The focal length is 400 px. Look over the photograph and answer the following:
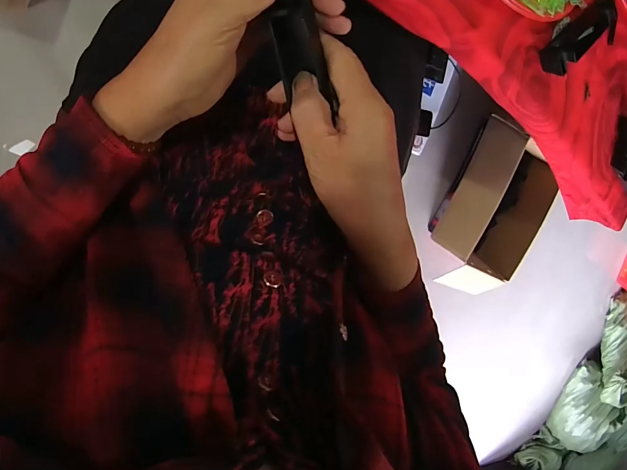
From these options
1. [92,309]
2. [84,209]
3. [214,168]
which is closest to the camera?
[92,309]

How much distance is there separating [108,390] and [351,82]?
0.21m

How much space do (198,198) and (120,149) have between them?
6.7 cm

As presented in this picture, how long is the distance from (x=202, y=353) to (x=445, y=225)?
2.814 feet

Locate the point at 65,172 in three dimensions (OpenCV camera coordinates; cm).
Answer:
(-14.6, -3.6, 20.1)

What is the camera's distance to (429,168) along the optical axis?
3.473 ft

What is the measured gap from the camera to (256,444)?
172mm

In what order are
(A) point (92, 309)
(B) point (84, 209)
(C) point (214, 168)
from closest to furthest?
1. (A) point (92, 309)
2. (B) point (84, 209)
3. (C) point (214, 168)

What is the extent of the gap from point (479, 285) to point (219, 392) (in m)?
1.04

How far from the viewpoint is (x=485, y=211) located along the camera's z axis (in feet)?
3.02

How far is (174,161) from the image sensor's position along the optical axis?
28.0 cm

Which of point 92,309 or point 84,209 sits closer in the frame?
point 92,309

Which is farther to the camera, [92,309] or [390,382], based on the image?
[390,382]

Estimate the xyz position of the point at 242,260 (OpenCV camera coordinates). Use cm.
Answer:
(-4.4, 1.6, 24.5)

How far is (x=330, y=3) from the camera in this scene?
0.708 feet

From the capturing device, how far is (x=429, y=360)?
341mm

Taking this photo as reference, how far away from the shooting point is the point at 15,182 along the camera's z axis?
7.86 inches

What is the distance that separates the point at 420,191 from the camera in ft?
3.49

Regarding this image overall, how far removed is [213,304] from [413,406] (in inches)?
6.04

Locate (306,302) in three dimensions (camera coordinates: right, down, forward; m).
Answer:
(-0.003, 0.043, 0.253)

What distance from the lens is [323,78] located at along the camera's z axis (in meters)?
0.24

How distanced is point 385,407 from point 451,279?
0.90 meters
